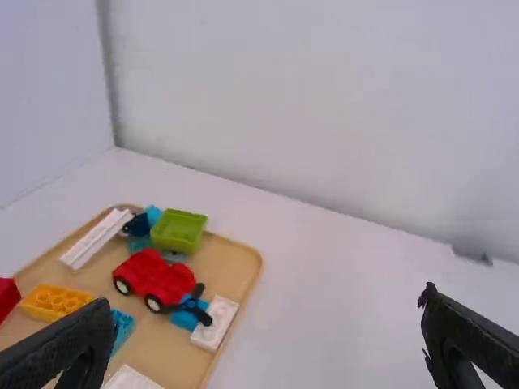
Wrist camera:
Does the small yellow block at <47, 303> lie closer than 30 centimetres to the tips of the claw? Answer: nope
How much should the end effector move right or left, up or down, and forward or back to get to the wooden tray at <159, 350>, in cm? Roughly is fine. Reply in plain English. Answer: To get to the wooden tray at <159, 350>: 12 centimetres to the left, 22 centimetres down and 16 centimetres forward.
Need the left-right offset of the adjoining white brick at <222, 309> wrt the fingertips. Answer in cm. Roughly is fine. Tell me briefly. Answer: Maybe 5 centimetres to the left.
Is the red wheeled vehicle at <144, 275> found on the right side of the jaws from the camera's view? Answer: nope
